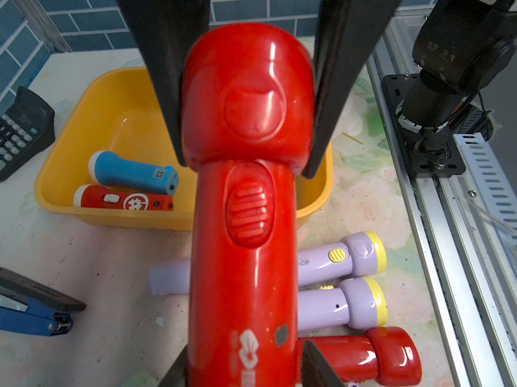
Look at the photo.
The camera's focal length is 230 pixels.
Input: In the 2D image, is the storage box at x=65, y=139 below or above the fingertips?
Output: above
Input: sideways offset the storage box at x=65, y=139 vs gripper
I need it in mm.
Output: left: 243
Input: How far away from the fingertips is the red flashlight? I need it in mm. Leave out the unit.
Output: 53
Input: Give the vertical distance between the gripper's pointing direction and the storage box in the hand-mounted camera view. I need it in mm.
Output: up: 37
